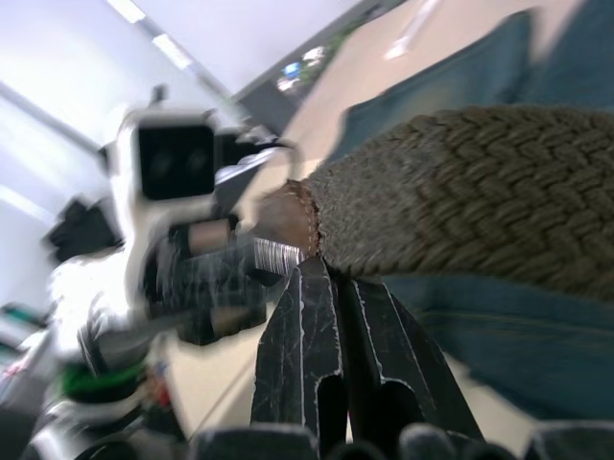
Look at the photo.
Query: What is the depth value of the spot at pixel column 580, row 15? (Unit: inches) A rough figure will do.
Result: 12 inches
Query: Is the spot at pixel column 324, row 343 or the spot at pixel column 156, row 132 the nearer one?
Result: the spot at pixel column 324, row 343
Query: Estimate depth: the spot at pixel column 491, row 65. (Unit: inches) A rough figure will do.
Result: 14 inches
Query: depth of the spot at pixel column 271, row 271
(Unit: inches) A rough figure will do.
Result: 5 inches
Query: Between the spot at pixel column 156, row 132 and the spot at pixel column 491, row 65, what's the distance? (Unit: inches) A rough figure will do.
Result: 13 inches
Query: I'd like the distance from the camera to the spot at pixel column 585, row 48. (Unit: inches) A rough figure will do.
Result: 11 inches
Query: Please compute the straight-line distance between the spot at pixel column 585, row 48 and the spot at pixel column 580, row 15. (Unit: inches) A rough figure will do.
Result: 2 inches
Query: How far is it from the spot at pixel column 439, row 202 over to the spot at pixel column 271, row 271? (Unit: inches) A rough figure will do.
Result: 3 inches
